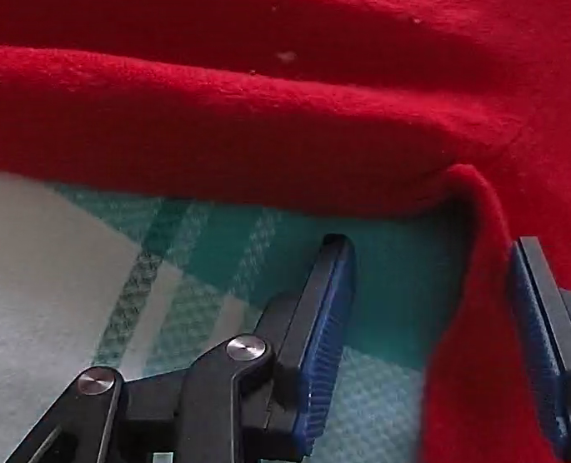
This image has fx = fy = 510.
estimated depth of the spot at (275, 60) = 0.121m.
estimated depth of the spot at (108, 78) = 0.098m.
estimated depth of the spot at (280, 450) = 0.078m.
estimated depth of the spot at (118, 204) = 0.109m.
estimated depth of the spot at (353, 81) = 0.128m.
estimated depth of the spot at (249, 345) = 0.088m.
